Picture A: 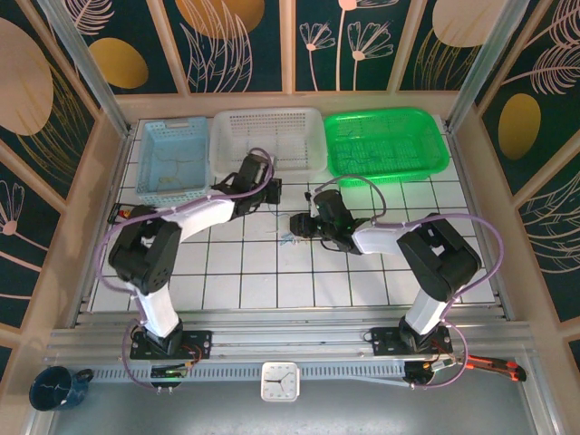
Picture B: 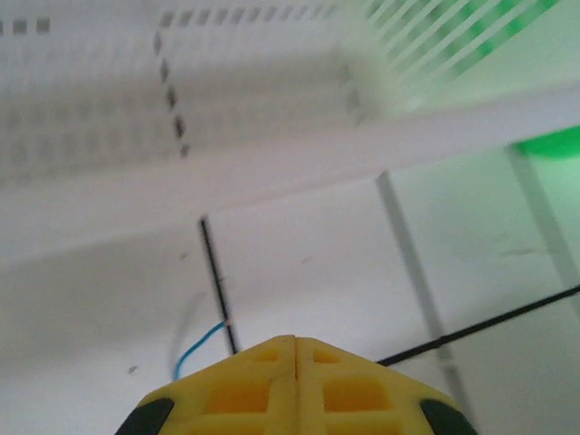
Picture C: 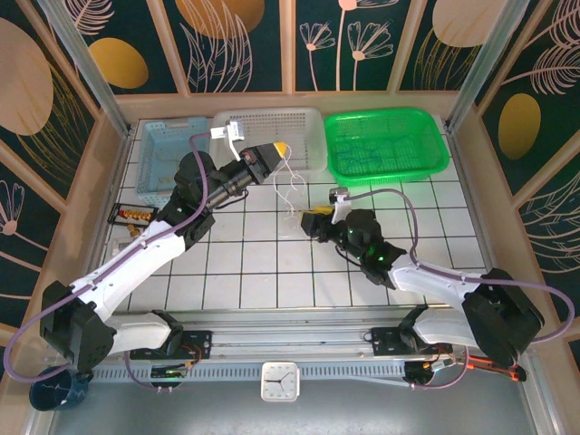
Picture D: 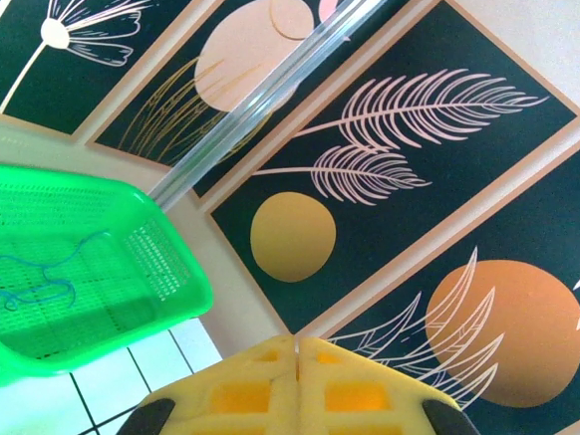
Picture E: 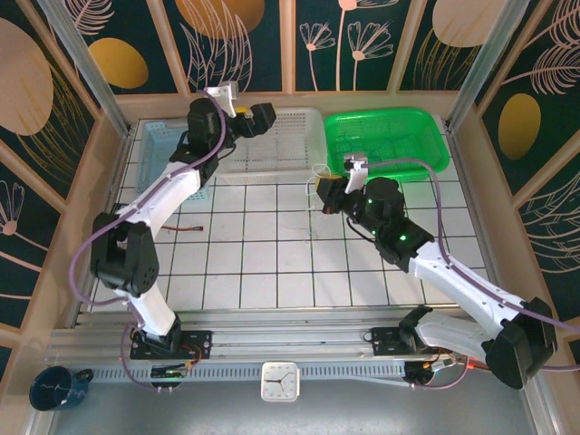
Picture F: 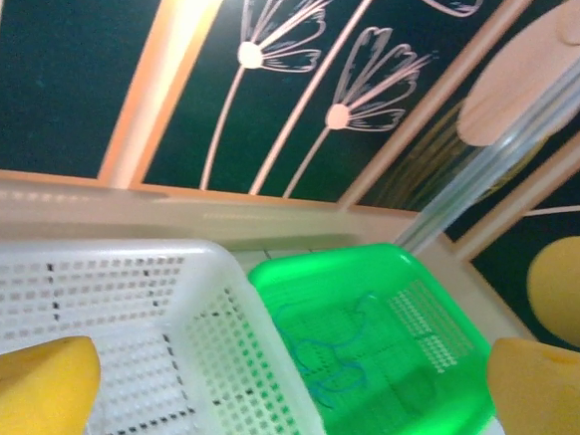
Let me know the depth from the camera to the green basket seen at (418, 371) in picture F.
60.1cm
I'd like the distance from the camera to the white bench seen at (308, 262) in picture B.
19.1cm
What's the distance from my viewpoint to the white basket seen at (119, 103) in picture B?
18.6cm
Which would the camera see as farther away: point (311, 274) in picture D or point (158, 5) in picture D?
Point (311, 274) in picture D
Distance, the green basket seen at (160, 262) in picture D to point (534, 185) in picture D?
63.4cm
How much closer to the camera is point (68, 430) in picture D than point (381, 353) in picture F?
16.0cm
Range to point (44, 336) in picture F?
34.8cm
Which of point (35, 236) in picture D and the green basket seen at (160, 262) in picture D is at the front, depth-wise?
Point (35, 236) in picture D
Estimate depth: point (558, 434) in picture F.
7.3cm
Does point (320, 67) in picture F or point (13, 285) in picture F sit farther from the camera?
Point (320, 67) in picture F
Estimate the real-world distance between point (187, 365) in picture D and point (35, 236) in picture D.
30.4cm
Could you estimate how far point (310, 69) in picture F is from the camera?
39.3cm
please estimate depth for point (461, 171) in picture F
72.3cm
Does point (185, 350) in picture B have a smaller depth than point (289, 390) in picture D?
Nope
